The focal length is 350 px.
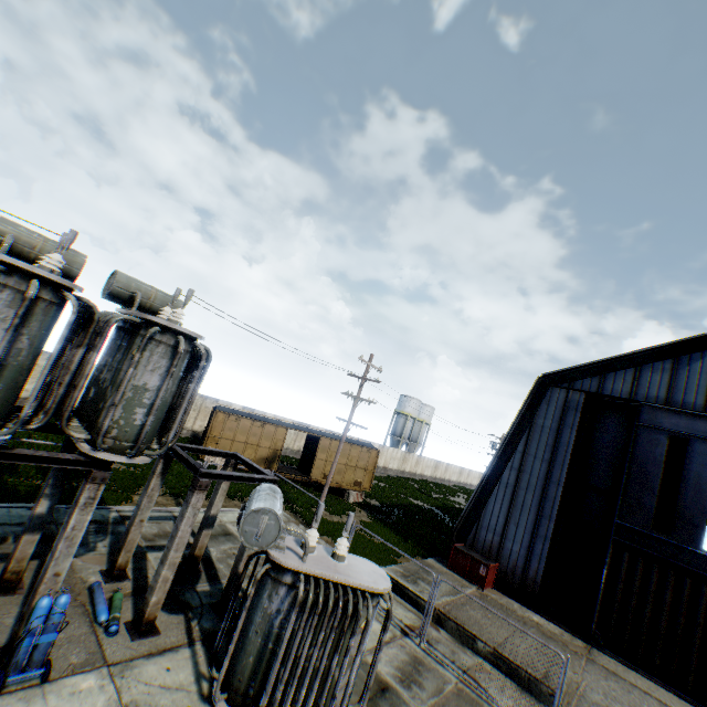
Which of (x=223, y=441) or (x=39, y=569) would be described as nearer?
(x=39, y=569)

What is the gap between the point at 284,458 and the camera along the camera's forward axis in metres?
33.3

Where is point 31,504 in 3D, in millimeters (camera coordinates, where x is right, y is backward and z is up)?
(-10383, -11398, -4862)

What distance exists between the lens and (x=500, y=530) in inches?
715

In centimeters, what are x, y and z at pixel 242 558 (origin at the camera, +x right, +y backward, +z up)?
(-303, -963, -558)

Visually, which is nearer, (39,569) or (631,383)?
(39,569)

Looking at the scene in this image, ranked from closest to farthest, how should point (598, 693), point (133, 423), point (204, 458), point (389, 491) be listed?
point (133, 423) → point (598, 693) → point (204, 458) → point (389, 491)

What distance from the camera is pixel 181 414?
7531 millimetres

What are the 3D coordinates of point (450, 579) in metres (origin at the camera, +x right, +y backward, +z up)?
(4.46, -16.33, -10.43)

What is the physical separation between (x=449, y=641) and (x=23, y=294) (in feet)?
49.6

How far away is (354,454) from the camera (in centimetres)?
2725

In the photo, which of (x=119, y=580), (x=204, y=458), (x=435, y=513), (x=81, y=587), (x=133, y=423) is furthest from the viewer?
(x=435, y=513)

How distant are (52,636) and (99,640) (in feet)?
4.92

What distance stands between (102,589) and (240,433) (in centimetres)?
1553

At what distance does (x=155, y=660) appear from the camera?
7359 millimetres

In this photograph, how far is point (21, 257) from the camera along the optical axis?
24.5ft

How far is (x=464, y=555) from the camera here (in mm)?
17344

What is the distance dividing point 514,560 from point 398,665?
399 inches

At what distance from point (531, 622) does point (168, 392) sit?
1702 centimetres

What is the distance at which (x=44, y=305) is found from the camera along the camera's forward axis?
19.1ft

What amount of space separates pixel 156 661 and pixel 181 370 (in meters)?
6.04

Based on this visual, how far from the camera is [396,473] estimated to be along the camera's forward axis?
2010 inches

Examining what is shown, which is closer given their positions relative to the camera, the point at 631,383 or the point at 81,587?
the point at 81,587
